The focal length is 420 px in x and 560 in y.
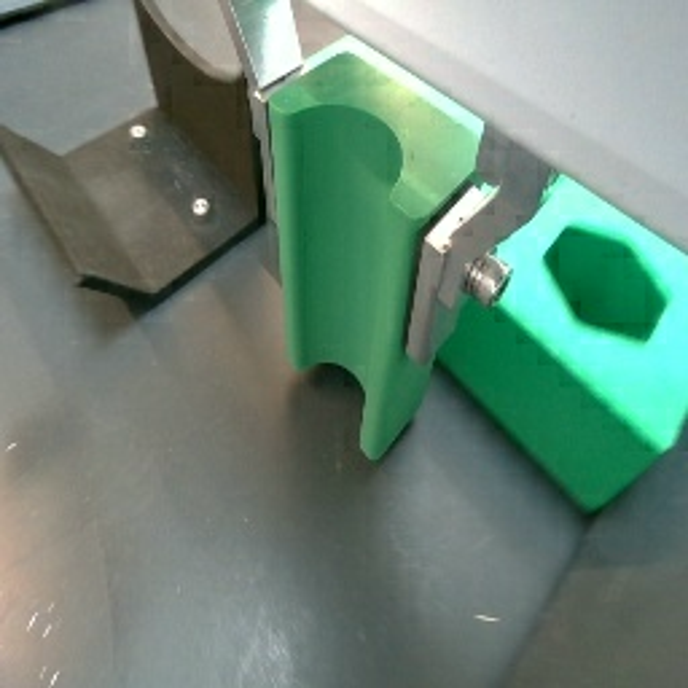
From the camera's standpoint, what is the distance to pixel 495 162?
9.2 cm

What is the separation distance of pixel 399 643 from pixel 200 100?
23.5 cm

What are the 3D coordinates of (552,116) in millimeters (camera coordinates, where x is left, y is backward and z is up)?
(-35, -68, 28)

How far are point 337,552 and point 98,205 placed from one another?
0.674 feet

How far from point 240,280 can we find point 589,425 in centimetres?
17.8

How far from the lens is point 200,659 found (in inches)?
6.05

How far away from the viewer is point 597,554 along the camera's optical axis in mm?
163

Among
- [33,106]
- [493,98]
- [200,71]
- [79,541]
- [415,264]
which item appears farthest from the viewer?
[33,106]

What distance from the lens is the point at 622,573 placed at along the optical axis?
153mm

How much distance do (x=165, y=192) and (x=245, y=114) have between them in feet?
0.250

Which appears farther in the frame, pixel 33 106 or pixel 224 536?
pixel 33 106

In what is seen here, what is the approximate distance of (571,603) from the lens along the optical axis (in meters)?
0.155

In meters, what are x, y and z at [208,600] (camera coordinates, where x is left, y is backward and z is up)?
(0.050, -0.163, -0.075)

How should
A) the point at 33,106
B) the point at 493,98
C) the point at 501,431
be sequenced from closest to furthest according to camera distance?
the point at 493,98, the point at 501,431, the point at 33,106

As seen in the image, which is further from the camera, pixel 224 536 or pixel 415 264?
pixel 224 536

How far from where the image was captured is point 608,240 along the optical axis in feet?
0.640

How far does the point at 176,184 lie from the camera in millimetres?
260

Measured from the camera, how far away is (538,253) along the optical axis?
0.607 feet

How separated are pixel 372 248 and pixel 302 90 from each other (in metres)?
0.045

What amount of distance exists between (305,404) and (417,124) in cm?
11.4

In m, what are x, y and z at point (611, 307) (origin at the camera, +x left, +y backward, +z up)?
(-0.136, -0.206, 0.014)

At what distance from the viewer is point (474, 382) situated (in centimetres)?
20.4

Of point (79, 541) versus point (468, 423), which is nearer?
point (79, 541)
